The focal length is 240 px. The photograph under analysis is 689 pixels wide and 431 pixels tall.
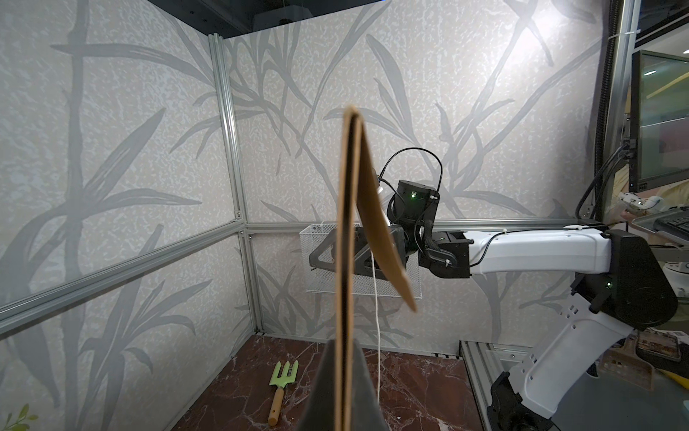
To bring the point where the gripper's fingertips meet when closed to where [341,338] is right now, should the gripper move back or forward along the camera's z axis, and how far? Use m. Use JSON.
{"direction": "back", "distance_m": 0.020}

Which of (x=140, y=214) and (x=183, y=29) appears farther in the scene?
(x=183, y=29)

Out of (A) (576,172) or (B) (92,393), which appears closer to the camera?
(B) (92,393)

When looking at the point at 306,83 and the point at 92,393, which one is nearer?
the point at 92,393

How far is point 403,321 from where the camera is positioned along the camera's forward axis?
0.81 meters

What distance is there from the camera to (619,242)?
0.32 m

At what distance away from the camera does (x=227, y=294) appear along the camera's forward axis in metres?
0.82

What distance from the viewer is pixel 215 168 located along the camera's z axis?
78.1 cm

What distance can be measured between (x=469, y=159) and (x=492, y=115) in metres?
0.12

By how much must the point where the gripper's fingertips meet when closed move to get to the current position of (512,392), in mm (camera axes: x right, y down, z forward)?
(307, 250, 339)

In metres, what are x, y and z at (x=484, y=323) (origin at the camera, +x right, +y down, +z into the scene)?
(0.437, 0.314, 0.745)

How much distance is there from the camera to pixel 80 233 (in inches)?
17.98

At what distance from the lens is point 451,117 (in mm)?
663

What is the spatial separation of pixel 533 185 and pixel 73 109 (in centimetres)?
103.8

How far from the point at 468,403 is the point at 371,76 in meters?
0.83

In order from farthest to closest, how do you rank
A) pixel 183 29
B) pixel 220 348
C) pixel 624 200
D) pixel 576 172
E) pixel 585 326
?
1. pixel 220 348
2. pixel 183 29
3. pixel 576 172
4. pixel 624 200
5. pixel 585 326

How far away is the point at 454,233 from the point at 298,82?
620 mm

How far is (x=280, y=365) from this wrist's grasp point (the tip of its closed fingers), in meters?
0.77

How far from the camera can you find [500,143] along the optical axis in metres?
0.65

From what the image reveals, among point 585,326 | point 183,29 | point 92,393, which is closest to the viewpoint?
point 585,326

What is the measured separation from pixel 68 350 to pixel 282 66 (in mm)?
794

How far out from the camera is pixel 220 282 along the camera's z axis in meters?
0.79

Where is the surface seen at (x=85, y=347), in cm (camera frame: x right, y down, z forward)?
(-49.4, 23.8, 46.1)

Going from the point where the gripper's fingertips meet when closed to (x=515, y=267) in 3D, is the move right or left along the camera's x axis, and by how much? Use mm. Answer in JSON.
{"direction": "right", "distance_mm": 269}

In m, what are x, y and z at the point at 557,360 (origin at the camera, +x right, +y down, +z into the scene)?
(0.352, 0.223, 0.394)

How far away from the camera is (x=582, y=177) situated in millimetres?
614

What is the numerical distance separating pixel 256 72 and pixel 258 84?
34 millimetres
